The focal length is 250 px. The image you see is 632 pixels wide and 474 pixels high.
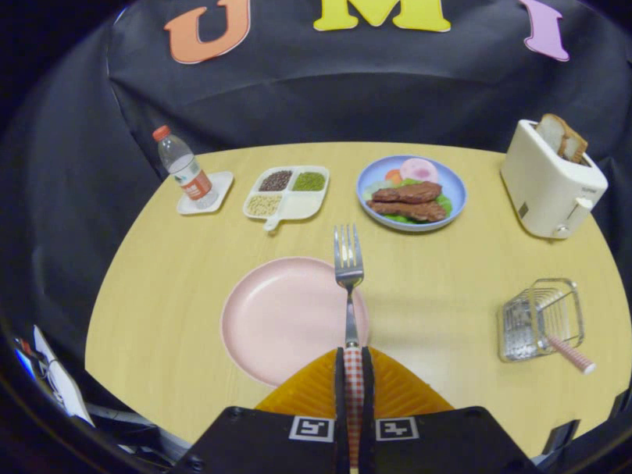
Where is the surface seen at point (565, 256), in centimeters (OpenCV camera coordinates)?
(44.5, 3.8, 28.1)

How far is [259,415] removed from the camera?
0.207ft

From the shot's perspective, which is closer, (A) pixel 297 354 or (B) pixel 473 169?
(A) pixel 297 354

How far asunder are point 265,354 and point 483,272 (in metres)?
0.341

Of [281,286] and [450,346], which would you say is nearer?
[450,346]

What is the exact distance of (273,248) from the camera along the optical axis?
1.371 feet

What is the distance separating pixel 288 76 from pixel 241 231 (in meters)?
0.475

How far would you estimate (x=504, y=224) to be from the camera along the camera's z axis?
359mm

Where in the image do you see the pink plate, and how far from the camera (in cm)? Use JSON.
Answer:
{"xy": [276, 319], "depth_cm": 32.9}

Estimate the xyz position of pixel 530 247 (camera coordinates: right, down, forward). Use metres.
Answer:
(0.366, 0.018, 0.316)

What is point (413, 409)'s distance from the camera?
2.60 inches

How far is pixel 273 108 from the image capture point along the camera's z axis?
0.620 metres

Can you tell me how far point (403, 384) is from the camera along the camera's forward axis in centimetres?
8.6

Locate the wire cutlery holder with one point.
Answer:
(541, 319)

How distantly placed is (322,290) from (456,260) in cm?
20.9

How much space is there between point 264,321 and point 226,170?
47.3 cm

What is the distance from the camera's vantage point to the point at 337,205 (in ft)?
1.503

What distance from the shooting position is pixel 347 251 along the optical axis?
0.192 meters

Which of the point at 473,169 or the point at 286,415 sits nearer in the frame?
the point at 286,415
